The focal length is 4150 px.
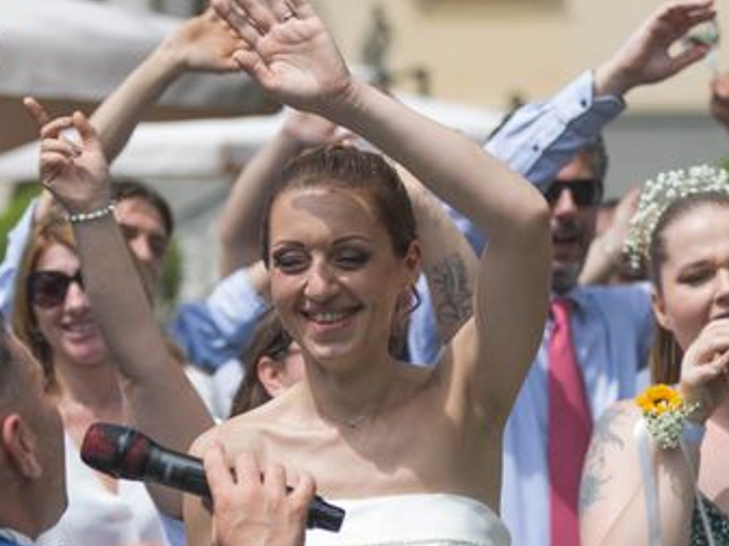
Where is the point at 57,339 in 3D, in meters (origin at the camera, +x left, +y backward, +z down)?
(0.75, -10.11, 0.16)

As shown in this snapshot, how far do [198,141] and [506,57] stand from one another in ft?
77.0

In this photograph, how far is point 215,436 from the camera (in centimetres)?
719

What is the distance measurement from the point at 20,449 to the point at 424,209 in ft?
9.24

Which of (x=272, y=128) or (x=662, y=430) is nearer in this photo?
(x=662, y=430)

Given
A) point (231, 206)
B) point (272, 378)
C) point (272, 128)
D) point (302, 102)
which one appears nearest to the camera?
point (302, 102)

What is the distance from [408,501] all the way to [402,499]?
0.01 meters

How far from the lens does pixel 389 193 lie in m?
7.07

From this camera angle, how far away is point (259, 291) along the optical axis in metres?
11.1

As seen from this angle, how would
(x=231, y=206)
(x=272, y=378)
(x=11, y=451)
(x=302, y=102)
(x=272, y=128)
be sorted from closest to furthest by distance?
1. (x=11, y=451)
2. (x=302, y=102)
3. (x=272, y=378)
4. (x=231, y=206)
5. (x=272, y=128)

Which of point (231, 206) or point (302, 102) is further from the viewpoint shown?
point (231, 206)

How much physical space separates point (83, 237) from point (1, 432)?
220cm

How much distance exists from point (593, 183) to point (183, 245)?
93.7 ft

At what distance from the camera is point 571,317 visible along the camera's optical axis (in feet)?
33.5

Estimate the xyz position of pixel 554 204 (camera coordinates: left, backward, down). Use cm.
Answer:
(-46, -1013, -17)

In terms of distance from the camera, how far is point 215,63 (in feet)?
29.0

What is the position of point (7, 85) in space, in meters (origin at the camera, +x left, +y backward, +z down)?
(1.03, -11.99, -0.54)

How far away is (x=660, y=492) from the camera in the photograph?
24.5ft

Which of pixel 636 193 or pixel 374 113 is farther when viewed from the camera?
pixel 636 193

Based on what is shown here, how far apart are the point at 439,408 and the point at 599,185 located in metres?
3.38

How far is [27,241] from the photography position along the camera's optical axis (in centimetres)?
1025

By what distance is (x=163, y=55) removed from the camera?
8.91 metres

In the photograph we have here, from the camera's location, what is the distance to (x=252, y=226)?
11525 millimetres
